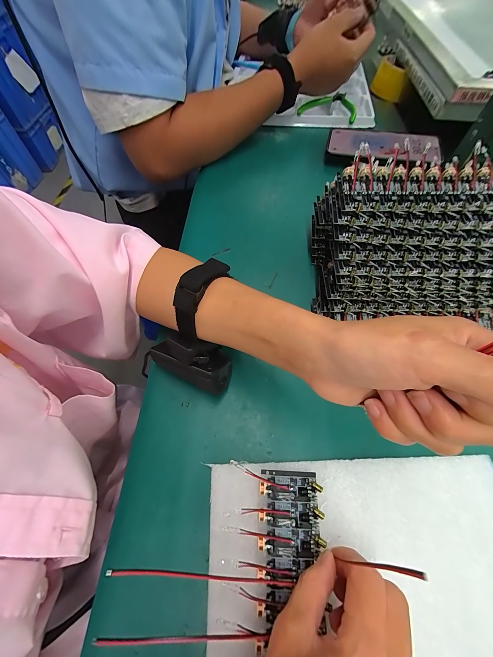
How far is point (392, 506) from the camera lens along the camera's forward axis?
18.9 centimetres

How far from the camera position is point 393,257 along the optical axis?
23.6 cm

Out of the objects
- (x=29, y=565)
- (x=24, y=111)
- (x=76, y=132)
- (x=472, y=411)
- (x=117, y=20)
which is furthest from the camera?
(x=24, y=111)

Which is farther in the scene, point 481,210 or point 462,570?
point 481,210

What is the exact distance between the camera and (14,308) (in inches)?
7.06

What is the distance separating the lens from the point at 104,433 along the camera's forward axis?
0.242 meters

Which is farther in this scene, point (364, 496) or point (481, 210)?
point (481, 210)

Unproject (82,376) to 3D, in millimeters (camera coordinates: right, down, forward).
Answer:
(-141, 42, 223)

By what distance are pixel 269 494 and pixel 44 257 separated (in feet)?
0.741

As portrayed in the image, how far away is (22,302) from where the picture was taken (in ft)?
0.588

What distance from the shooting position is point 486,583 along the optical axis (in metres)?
0.167

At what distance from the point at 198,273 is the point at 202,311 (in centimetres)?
3.4

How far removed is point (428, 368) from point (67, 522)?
0.724 ft

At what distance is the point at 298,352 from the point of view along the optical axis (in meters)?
0.142

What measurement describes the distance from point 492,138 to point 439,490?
1.064 ft

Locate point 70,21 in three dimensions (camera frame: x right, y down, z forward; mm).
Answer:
(-188, -328, 276)

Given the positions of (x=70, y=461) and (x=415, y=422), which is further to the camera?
(x=70, y=461)

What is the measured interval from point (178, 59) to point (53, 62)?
9.00 inches

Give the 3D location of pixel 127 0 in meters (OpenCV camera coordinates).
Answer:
(-0.122, -0.336, 0.265)

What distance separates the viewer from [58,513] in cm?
16.1

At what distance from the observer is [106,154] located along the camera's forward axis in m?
0.447

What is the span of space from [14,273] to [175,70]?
32.5 cm

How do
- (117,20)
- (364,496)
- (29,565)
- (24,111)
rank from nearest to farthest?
(29,565)
(364,496)
(117,20)
(24,111)
